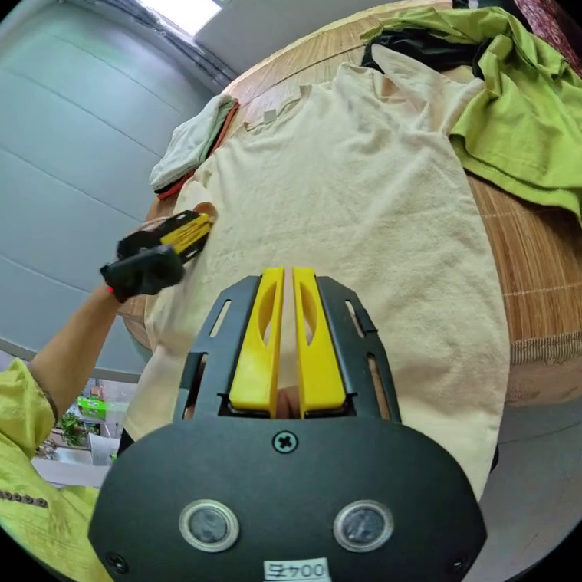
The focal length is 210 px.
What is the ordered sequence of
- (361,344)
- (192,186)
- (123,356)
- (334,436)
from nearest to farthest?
(334,436) → (361,344) → (192,186) → (123,356)

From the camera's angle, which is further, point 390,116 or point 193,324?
point 193,324

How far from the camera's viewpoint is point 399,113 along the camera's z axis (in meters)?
0.203

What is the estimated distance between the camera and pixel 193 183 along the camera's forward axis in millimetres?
497

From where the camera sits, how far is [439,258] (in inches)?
5.94

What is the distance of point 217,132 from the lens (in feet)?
1.774

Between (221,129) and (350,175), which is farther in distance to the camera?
(221,129)

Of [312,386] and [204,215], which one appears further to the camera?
[204,215]

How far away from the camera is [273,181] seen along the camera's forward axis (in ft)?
1.004

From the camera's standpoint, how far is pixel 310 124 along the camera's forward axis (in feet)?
0.988

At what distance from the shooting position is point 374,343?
0.078m

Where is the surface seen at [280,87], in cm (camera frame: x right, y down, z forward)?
(-3.1, -59.7, 45.9)

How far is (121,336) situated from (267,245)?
1.278 m

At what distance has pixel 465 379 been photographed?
0.385 ft

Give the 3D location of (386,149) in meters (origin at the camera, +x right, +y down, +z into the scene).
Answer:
(0.112, -0.163, 0.204)

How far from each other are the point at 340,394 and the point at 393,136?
10.97 inches

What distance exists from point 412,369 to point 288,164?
0.313 metres

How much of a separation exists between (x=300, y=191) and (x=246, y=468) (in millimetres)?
282

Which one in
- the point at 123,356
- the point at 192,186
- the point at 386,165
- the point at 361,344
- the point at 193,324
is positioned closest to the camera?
the point at 361,344

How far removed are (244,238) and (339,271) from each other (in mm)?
163

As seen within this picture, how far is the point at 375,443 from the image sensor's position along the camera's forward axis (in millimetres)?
45

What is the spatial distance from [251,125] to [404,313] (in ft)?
1.838

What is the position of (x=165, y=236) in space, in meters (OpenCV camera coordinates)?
(-0.193, -0.082, 0.290)
